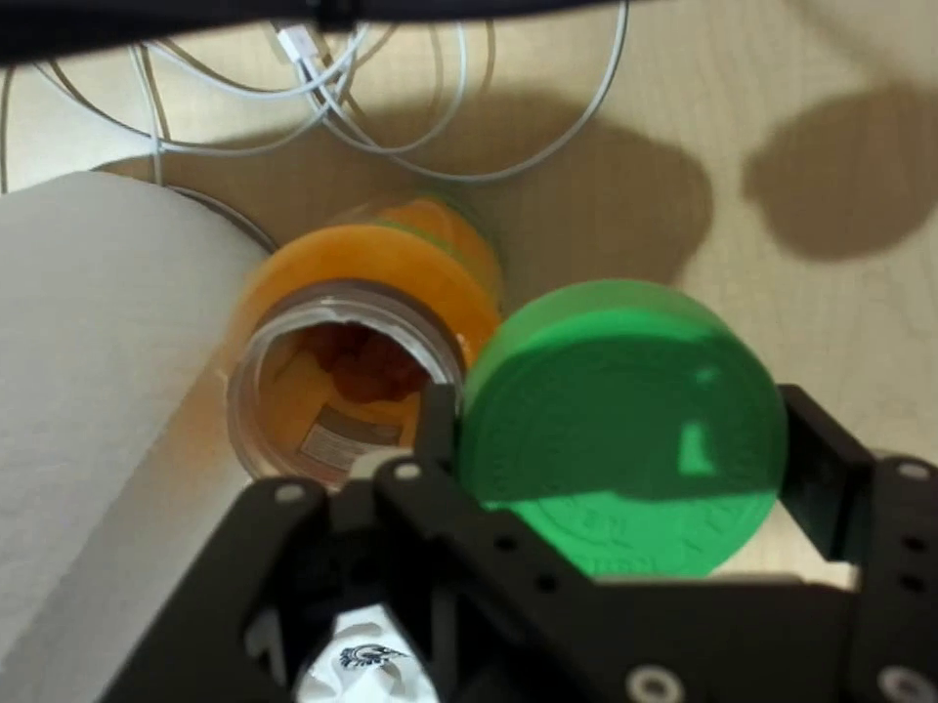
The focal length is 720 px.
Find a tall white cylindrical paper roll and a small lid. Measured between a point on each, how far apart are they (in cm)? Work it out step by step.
Tall white cylindrical paper roll: at (20, 421), depth ≈ 16.5 cm
Small lid: at (625, 416), depth ≈ 14.7 cm
Gap across the image ≈ 13.6 cm
Depth gap = 16.5 - 14.7 = 1.8 cm
Distance = √(gap across the image² + depth gap²) = √(13.6² + 1.8²) = 13.7 cm
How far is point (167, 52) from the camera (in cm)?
33.2
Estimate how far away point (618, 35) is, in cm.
32.6
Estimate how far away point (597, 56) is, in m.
0.329
